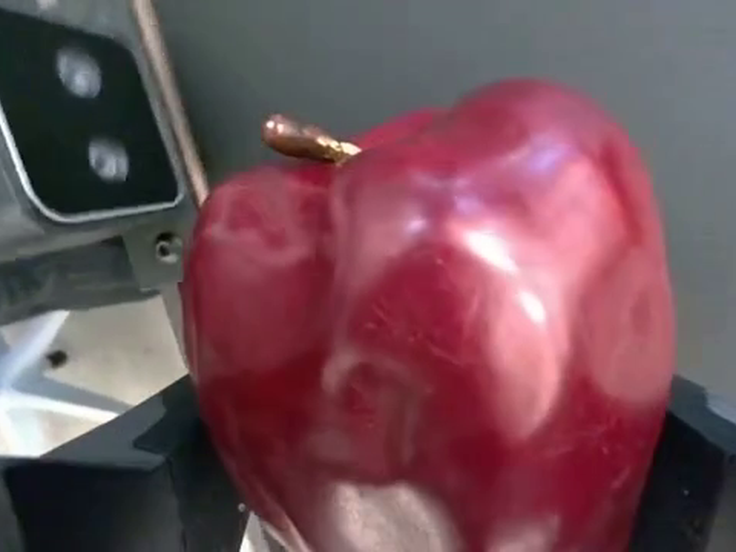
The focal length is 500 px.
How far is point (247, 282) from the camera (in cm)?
6.6
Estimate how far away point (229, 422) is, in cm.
7.0
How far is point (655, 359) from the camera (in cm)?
6.9
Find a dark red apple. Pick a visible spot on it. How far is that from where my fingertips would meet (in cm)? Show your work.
Where the fingertips would meet: at (430, 361), depth ≈ 10.9 cm
Dark red apple: at (428, 307), depth ≈ 5.6 cm
Forward = object depth − fingertip depth = 5.6 − 10.9 = -5.3 cm
Right of the fingertips ≈ -0.5 cm
Down from the fingertips ≈ -1.5 cm
Distance = √(forward² + right² + down²) = √((-5.3)² + (-0.5)² + (-1.5)²) = 5.5 cm
